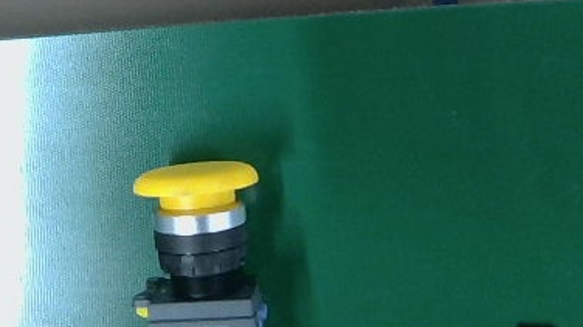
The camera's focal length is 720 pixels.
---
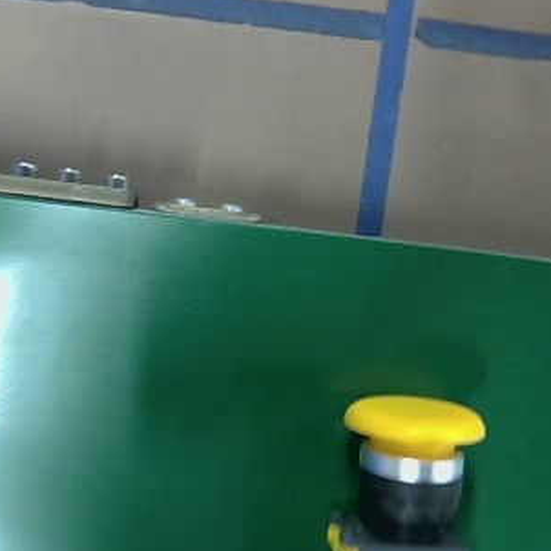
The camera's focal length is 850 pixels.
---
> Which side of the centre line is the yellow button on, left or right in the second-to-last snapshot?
left
